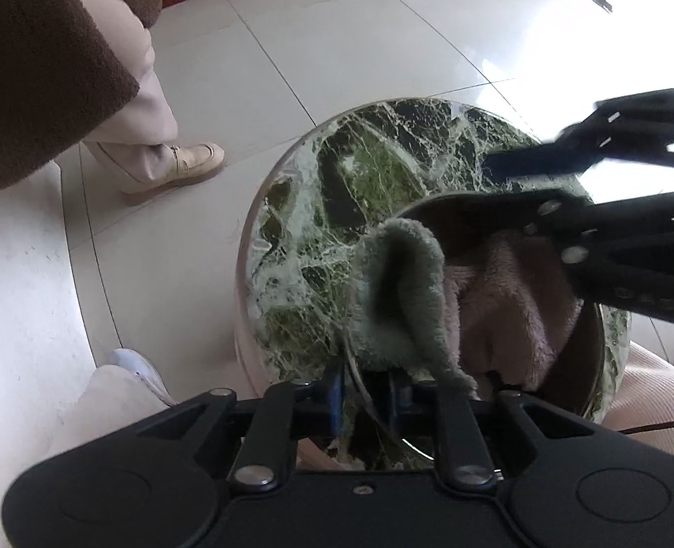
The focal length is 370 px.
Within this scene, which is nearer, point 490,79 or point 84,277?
point 84,277

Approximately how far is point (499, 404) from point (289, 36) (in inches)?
45.37

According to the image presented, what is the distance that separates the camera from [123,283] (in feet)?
2.189

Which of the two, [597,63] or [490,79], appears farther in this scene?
[597,63]

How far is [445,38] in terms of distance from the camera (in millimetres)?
1005

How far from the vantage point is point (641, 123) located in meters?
0.101

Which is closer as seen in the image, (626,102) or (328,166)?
(626,102)

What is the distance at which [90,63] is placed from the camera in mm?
258

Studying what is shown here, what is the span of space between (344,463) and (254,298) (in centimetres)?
10.0

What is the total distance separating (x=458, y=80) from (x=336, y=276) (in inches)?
38.76

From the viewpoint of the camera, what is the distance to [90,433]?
1.183ft

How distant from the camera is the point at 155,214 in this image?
0.723 meters

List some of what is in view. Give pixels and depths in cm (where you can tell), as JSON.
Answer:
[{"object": "shiny metal bowl", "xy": [584, 371]}, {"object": "round green marble table", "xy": [334, 198], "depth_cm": 22.4}]

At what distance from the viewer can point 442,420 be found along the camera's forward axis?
80 millimetres

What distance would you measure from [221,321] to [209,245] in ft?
0.513

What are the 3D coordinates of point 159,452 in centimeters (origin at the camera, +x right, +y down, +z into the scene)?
(-3.6, 3.5, 6.2)

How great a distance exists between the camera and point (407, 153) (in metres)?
0.242

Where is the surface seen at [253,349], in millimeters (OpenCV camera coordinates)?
(-45, 40, 191)
